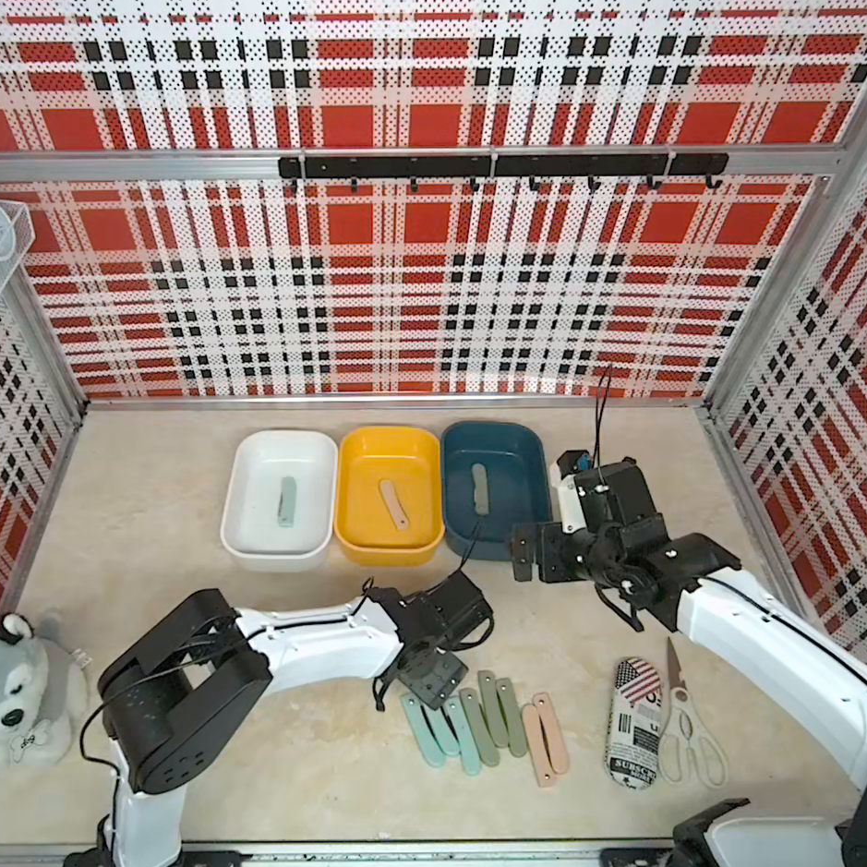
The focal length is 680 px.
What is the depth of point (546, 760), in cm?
83.3
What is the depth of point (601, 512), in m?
0.657
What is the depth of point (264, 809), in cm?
81.6
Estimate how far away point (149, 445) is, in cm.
117.5
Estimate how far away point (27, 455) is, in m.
1.127
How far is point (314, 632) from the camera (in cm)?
56.8
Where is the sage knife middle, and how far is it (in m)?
(491, 711), 0.871 m
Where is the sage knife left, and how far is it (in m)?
(475, 721), 0.862 m
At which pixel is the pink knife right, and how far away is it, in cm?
(550, 766), 82.6 cm
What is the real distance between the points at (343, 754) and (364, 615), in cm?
32.0
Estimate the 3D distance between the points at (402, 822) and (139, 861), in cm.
31.9
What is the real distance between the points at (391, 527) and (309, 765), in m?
0.367
